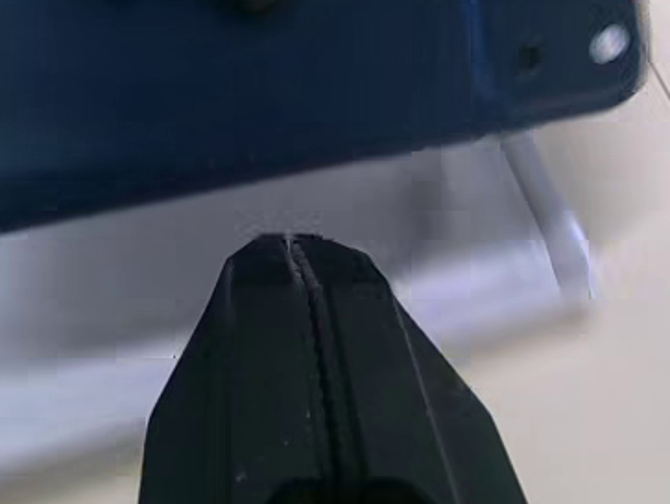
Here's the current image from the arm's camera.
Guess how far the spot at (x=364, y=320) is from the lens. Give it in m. About 0.075 metres.
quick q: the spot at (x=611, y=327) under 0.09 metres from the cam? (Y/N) N.
